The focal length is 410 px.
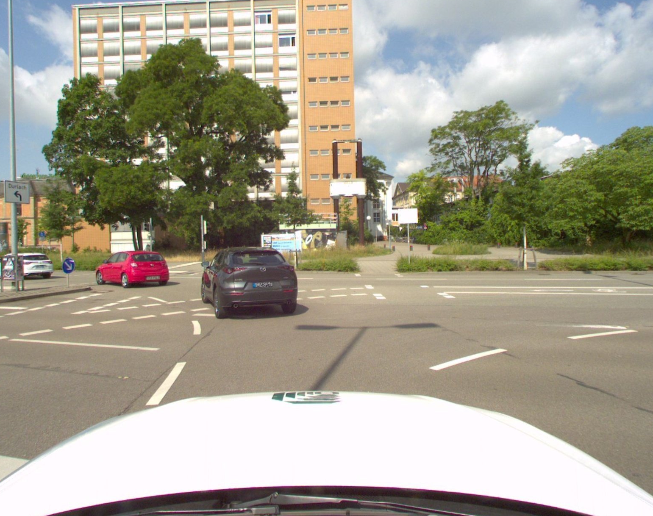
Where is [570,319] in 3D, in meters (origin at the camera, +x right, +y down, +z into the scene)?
(4.58, 1.13, 8.18)

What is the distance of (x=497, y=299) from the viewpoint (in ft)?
36.8

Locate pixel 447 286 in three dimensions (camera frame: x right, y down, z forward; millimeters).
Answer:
(4185, 972, 14842)

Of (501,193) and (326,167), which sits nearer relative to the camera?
(501,193)

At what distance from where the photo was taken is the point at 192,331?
7.42 metres

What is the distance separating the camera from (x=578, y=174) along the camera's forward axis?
27.3 m

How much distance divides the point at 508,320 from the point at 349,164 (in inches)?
2170

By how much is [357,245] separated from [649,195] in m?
19.7

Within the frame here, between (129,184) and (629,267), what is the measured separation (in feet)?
105

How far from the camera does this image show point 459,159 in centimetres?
5456

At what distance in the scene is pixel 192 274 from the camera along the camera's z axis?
2321 centimetres

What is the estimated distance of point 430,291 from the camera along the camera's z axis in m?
13.4

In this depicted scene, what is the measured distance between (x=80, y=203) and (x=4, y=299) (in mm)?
24904

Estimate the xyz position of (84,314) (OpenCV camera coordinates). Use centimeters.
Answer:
(-581, 132, 954)

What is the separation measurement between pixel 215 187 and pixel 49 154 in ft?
46.2

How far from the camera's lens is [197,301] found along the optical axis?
1150 cm

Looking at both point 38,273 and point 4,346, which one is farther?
point 38,273

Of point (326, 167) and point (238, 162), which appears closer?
point (238, 162)

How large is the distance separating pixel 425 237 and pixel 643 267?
3761 centimetres

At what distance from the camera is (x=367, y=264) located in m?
26.0

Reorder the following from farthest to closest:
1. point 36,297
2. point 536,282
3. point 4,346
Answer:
point 536,282 > point 36,297 > point 4,346

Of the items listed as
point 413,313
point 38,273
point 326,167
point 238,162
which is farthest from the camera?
point 326,167

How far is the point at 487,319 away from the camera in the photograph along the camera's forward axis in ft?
26.7
